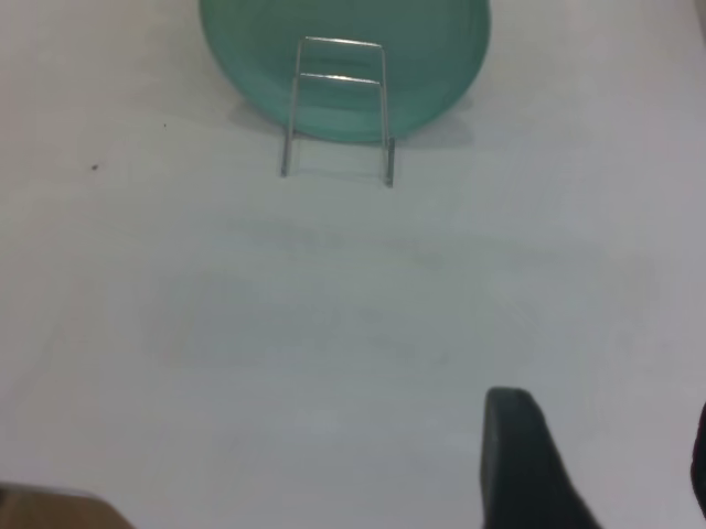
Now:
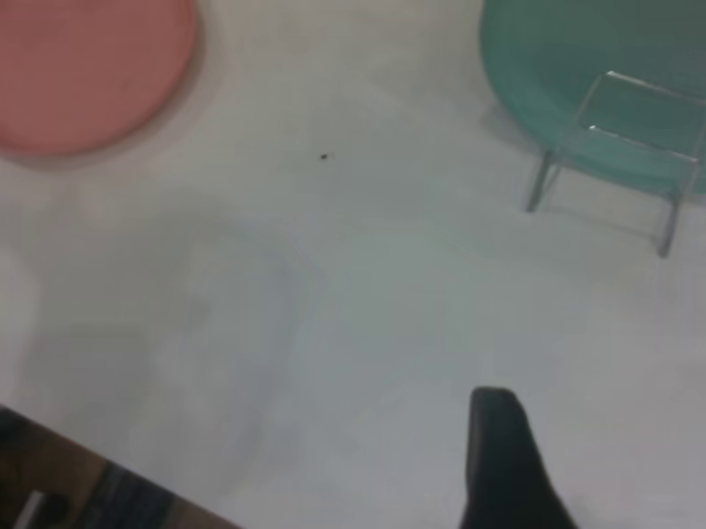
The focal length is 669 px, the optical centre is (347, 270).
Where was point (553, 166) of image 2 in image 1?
[295, 141]
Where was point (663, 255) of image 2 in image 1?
[389, 185]
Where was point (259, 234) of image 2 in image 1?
[43, 239]
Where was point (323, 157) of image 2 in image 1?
[93, 167]
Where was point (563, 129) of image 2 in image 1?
[293, 107]
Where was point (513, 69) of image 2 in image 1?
[241, 62]
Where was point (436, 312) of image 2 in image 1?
[222, 265]
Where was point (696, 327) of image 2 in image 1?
[425, 229]
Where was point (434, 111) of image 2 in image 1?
[187, 116]
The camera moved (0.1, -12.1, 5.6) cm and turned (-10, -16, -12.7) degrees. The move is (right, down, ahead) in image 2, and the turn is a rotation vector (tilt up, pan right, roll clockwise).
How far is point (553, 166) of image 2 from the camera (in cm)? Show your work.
Match in image 1: (295, 141)
Lens distortion: small
Corrected for the turn = (295, 141) rotated by (10, 16, 12.7) degrees = (531, 22)
Shift in y = 22 - 166 = -144 px
Pixels from centre = 22 - 270 = -248 px
Depth = (focal length × move down - pixels from centre × move ahead) / shift = (669 × (-12.1) - (-248) × 5.6) / (-144) = (-8094.9 - (-1388.8)) / (-144) = -6706.1 / (-144) = 46.6 cm
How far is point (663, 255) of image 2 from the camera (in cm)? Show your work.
Match in image 1: (389, 185)
Lens distortion: small
Corrected for the turn = (389, 185) rotated by (10, 16, 12.7) degrees = (624, 88)
Shift in y = 88 - 255 = -167 px
Pixels from centre = 88 - 270 = -182 px
Depth = (focal length × move down - pixels from centre × move ahead) / shift = (669 × (-12.1) - (-182) × 5.6) / (-167) = (-8094.9 - (-1019.2)) / (-167) = -7075.7 / (-167) = 42.4 cm
